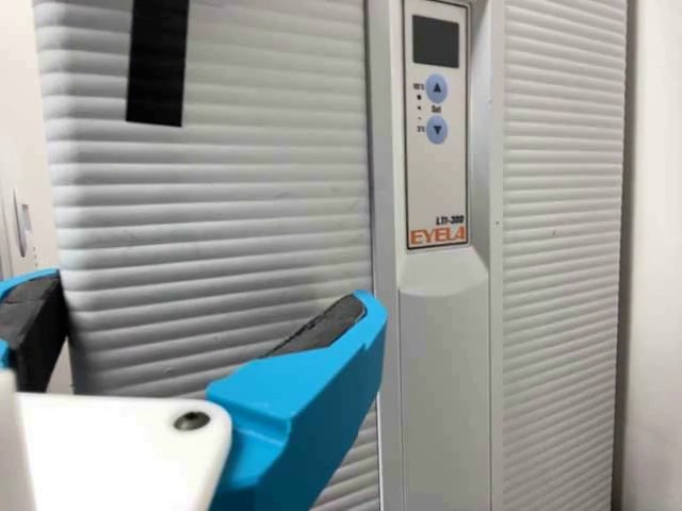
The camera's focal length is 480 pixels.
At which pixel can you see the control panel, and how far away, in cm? column 437, row 181, 18.4 centimeters
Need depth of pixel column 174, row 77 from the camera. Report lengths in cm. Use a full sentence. The distance from the camera to pixel column 174, row 77 comes out to 14.0 centimeters.
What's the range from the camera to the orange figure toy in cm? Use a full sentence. The camera can't see the orange figure toy from here.
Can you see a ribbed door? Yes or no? Yes
